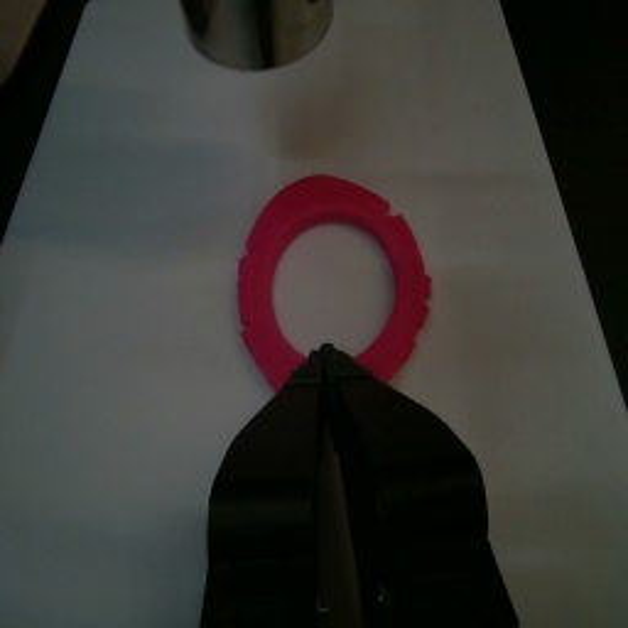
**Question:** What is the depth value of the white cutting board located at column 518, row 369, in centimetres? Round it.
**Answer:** approximately 15 centimetres

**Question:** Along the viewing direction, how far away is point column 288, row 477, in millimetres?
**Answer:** approximately 75 millimetres

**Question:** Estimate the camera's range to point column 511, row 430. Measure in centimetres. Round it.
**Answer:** approximately 14 centimetres

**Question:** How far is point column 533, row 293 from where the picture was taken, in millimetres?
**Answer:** approximately 160 millimetres

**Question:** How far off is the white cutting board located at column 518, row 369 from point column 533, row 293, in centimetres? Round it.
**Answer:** approximately 3 centimetres

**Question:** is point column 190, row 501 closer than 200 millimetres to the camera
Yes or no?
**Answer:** yes

